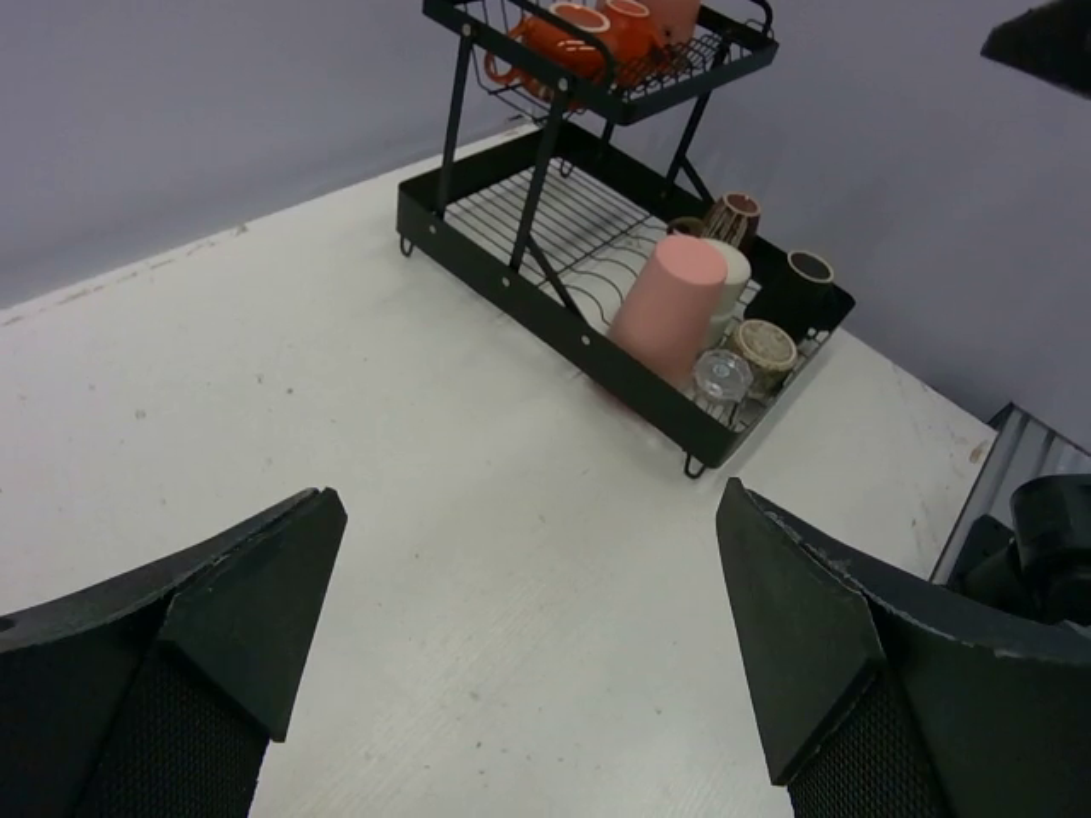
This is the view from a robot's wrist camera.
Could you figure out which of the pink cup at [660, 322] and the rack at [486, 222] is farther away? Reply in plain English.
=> In terms of distance to the camera, between the pink cup at [660, 322] and the rack at [486, 222] the larger belongs to the rack.
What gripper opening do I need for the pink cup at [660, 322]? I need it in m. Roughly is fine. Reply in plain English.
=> The breadth of the pink cup at [660, 322] is about 0.07 m.
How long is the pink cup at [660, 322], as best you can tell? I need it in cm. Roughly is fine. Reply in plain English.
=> In the real world, the longest dimension of the pink cup at [660, 322] is about 11 cm.
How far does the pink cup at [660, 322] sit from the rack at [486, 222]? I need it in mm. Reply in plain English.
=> The segment joining the rack at [486, 222] and the pink cup at [660, 322] has a length of 287 mm.
